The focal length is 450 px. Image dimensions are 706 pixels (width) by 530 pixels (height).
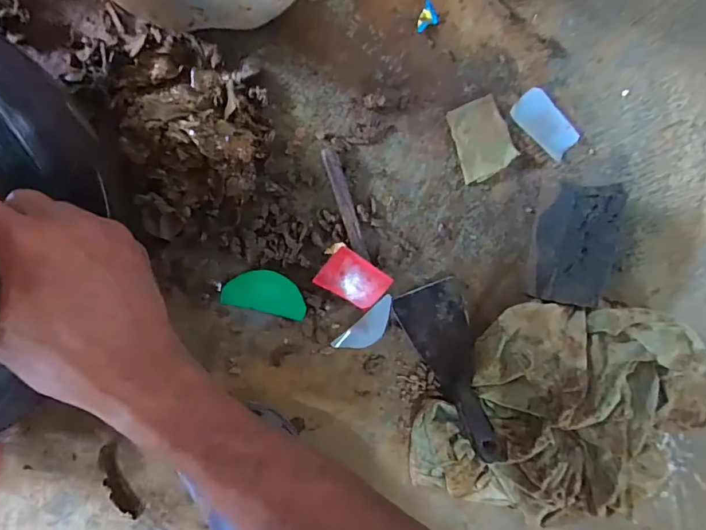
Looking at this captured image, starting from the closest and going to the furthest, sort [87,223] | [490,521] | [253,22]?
1. [87,223]
2. [253,22]
3. [490,521]

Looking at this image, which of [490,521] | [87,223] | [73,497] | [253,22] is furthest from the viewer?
[490,521]

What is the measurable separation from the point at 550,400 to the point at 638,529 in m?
0.24

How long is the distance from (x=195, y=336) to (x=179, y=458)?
0.22 m

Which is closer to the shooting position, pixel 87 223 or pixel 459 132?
pixel 87 223

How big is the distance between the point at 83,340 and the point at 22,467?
32.6cm

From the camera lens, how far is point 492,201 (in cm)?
49.4

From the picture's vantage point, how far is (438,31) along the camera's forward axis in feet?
1.53

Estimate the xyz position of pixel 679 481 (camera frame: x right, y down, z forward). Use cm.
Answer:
(38.3, 25.5, 56.3)

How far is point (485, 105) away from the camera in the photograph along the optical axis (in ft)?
1.58

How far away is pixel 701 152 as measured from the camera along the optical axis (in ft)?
1.79

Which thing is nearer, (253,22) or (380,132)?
(253,22)

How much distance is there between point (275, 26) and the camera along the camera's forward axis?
0.43 m

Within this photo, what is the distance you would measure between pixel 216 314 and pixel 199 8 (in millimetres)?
267

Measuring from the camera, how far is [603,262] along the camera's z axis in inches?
17.86

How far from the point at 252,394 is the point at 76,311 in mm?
274

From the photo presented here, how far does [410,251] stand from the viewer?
0.47 m

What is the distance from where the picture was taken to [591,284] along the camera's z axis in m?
0.46

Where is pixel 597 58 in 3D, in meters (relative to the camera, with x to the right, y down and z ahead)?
(0.261, -0.222, 0.506)

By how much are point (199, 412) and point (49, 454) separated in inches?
11.90

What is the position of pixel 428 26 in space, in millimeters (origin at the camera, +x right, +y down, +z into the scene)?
(75, -239, 460)

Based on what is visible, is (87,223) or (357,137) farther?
(357,137)

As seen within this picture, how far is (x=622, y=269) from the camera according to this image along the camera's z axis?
53.4 centimetres
